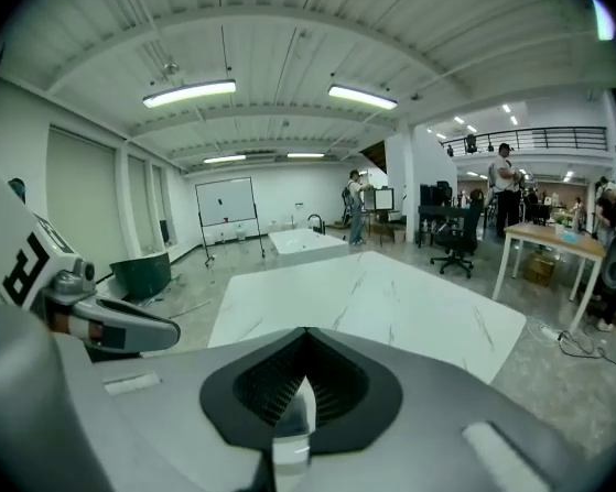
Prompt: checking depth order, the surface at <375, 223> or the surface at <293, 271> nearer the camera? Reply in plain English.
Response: Of the surface at <375, 223> and the surface at <293, 271>, the camera is closer to the surface at <293, 271>.

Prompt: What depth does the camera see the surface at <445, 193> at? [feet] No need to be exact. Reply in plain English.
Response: The photo places the surface at <445, 193> at a depth of 11 feet.

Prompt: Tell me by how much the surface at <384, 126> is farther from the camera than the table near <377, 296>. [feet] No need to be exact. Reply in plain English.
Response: The surface at <384, 126> is more remote from the camera than the table near <377, 296> by 9 feet.

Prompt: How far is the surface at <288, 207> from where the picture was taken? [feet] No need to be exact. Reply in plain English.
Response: The surface at <288, 207> appears at a camera distance of 18 feet.

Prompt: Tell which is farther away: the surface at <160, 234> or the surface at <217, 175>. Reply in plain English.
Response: Seen from the camera, of the surface at <160, 234> and the surface at <217, 175> the further one is the surface at <217, 175>.

